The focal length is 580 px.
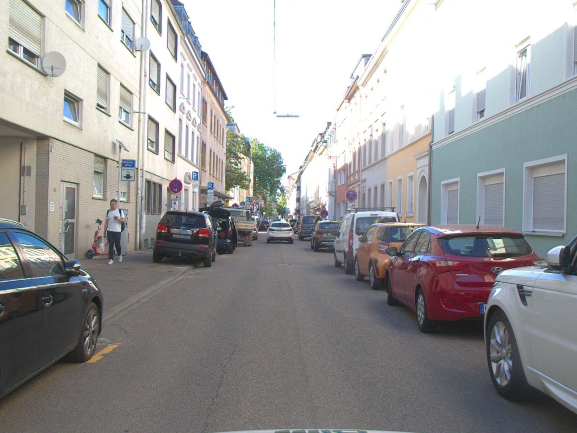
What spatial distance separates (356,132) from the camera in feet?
149

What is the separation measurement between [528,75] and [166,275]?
1059cm

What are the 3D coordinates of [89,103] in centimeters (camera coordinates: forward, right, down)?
(1790, -613, -332)

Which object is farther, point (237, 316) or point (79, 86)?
point (79, 86)

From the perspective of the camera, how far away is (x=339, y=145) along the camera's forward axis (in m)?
56.7

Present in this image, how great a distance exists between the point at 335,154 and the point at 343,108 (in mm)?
5413

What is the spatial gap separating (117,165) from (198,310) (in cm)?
1292

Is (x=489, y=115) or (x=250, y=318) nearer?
(x=250, y=318)

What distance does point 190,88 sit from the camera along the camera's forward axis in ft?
126

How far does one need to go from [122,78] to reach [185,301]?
13242mm

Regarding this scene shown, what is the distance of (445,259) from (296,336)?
225 cm

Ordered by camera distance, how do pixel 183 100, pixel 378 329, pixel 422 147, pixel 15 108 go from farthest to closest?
pixel 183 100 → pixel 422 147 → pixel 15 108 → pixel 378 329

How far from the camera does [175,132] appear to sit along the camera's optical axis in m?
33.1

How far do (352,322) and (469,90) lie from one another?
1248cm

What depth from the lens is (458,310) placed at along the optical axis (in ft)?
25.1

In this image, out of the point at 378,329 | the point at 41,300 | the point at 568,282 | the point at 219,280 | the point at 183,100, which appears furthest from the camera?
the point at 183,100

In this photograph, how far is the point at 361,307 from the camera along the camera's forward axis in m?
10.4

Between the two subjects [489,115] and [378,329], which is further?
[489,115]

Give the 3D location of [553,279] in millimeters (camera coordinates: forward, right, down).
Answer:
(4449, 2022, 458)

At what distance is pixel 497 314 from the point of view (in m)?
5.52

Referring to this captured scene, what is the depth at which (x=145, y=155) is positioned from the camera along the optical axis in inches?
985

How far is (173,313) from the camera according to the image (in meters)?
9.41

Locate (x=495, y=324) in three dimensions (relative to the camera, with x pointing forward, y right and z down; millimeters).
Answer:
(5513, 1961, 979)
